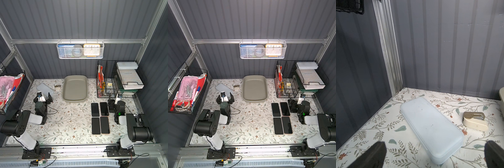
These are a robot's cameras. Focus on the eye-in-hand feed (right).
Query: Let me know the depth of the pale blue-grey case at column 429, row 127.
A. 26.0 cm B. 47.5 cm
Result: A
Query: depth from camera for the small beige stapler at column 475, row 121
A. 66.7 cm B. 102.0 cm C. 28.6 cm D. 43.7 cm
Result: C
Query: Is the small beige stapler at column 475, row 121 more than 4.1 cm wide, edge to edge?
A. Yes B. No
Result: A
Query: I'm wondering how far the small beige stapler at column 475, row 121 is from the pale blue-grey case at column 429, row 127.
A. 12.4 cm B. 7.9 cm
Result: A
